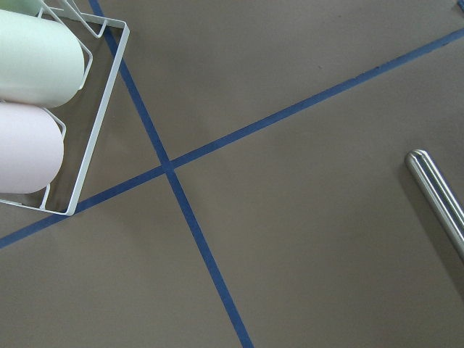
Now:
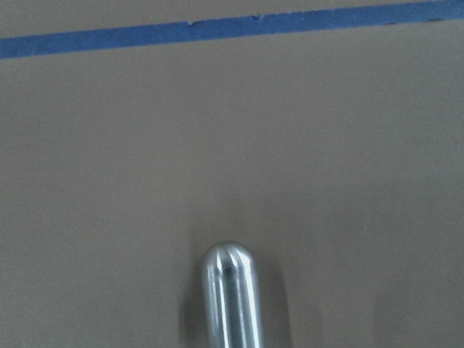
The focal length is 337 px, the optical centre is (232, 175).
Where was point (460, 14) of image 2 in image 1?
[453, 38]
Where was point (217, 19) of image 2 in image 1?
[362, 72]
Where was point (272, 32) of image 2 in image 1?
[385, 70]
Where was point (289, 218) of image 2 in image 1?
[426, 138]
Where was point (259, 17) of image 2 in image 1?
[377, 66]
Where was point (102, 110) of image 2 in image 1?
[334, 122]
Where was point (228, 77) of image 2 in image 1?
[377, 93]
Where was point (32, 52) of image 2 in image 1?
[296, 110]
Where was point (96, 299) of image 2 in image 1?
[365, 197]
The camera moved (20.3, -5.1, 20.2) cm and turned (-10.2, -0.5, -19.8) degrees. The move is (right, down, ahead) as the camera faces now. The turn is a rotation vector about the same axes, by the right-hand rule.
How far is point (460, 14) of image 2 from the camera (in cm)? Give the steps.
In image 1: (453, 38)
Lens distortion: small
Without the rotation = (453, 38) rotated by (10.2, 0.5, 19.8) degrees = (520, 56)
Parallax in x = 520 - 460 = 60 px
Pixels from centre = 520 - 232 = 288 px
Depth = (focal length * move right - pixels from centre * move ahead) / parallax = (337 * 20.3 - 288 * 20.2) / 60 = (6841.1 - 5817.6) / 60 = 1023.5 / 60 = 17.1 cm
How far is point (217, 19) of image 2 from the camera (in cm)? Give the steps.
In image 1: (362, 72)
Lens distortion: small
Without the rotation = (362, 72) rotated by (10.2, 0.5, 19.8) degrees = (413, 59)
Parallax in x = 413 - 217 = 196 px
Pixels from centre = 413 - 232 = 181 px
Depth = (focal length * move right - pixels from centre * move ahead) / parallax = (337 * 20.3 - 181 * 20.2) / 196 = (6841.1 - 3656.2) / 196 = 3184.9 / 196 = 16.2 cm
